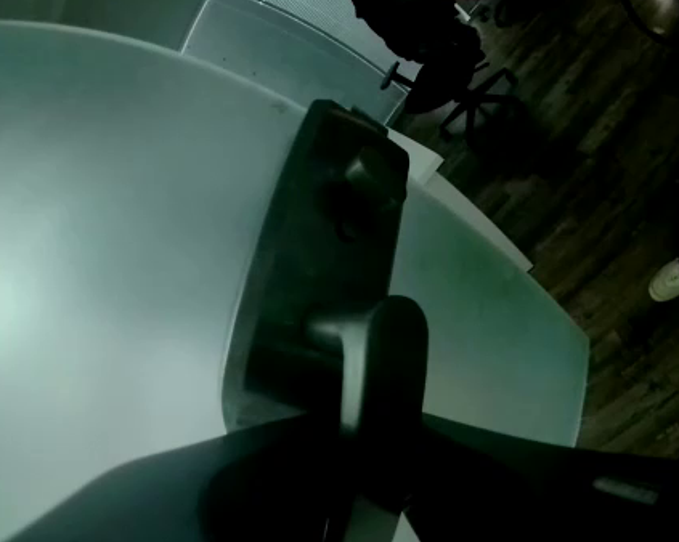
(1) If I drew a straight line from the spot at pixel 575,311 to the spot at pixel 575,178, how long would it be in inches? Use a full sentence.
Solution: Taking depth into account, the spot at pixel 575,311 and the spot at pixel 575,178 are 23.4 inches apart.
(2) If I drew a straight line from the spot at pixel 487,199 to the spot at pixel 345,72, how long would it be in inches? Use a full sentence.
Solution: Taking depth into account, the spot at pixel 487,199 and the spot at pixel 345,72 are 80.3 inches apart.
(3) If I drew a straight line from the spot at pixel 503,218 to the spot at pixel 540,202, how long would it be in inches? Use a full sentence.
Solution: Taking depth into account, the spot at pixel 503,218 and the spot at pixel 540,202 are 7.5 inches apart.
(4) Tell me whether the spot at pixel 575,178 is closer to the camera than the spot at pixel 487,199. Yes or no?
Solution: Yes.
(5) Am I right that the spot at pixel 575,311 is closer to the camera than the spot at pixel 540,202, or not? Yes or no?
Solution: Yes.
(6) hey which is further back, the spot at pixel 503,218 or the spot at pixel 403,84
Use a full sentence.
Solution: From the camera's viewpoint, the farther of the spot at pixel 503,218 and the spot at pixel 403,84 is the spot at pixel 403,84.
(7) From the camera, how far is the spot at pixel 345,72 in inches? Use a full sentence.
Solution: The camera is separated from the spot at pixel 345,72 by 83.4 inches.
